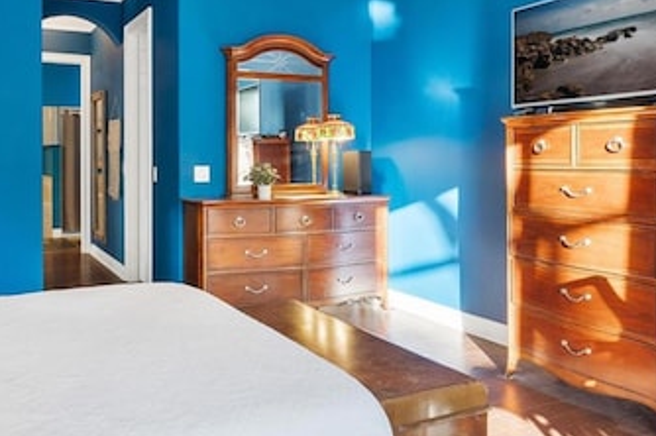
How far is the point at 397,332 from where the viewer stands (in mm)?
4034

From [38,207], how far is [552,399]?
3162 millimetres

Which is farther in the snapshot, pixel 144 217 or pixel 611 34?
pixel 144 217

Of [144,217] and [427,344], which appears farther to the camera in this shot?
[144,217]

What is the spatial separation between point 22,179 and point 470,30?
10.2 ft

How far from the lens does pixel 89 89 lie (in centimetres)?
644

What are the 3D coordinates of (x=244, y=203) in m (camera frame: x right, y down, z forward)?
(-0.57, -0.11, 3.79)

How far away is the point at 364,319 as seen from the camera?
430 cm

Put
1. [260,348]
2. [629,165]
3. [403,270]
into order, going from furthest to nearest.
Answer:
[403,270] > [629,165] > [260,348]

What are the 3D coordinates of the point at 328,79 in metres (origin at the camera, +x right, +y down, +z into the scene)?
(-0.01, -1.11, 4.48)

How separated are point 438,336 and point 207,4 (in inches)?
111

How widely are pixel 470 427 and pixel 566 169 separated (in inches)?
65.9

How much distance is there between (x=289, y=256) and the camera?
3.99 metres

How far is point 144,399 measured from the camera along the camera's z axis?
1217mm

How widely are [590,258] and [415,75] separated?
78.9 inches

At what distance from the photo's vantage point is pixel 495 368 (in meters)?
3.46

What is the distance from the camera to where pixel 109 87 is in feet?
18.6

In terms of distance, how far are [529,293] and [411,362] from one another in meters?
1.57

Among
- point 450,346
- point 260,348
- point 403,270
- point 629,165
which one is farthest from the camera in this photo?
point 403,270

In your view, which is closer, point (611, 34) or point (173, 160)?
point (611, 34)

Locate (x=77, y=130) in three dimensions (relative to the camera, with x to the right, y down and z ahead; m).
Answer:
(-3.69, -1.28, 7.94)

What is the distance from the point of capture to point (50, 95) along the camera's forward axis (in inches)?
307

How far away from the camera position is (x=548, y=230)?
118 inches
